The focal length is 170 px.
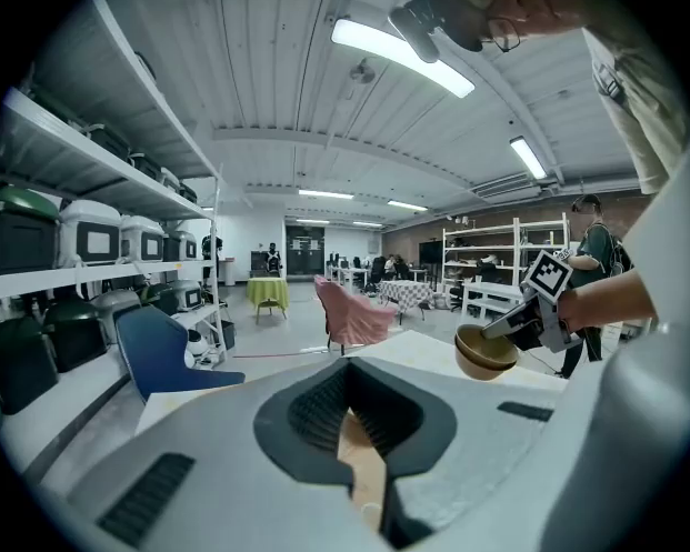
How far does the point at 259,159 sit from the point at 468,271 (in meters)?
5.377

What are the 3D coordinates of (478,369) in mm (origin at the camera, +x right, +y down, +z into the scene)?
(206, 145, 199)

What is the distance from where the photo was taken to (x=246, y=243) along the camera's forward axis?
444.3 cm

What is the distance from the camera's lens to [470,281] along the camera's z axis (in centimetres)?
333.7

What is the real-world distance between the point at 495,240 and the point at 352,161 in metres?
3.753

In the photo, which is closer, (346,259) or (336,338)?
(336,338)

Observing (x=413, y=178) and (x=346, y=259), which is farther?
(x=346, y=259)

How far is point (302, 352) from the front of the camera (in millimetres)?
1830

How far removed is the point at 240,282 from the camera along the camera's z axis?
4503 mm

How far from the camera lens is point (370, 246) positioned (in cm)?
555.9

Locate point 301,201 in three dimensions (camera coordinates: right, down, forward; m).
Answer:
(-1.269, -2.187, 4.592)

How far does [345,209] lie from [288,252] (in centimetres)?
227.5

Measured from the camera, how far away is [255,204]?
4398 mm

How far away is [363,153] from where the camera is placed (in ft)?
7.356

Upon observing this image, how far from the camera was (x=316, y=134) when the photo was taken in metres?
1.998

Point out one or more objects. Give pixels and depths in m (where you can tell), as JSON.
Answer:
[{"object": "blue chair", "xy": [159, 350]}, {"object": "held bowl", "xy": [483, 354]}, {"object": "pink-draped chair", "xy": [353, 317], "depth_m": 1.397}]

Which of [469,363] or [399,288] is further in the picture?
[399,288]

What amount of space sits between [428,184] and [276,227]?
428.0cm
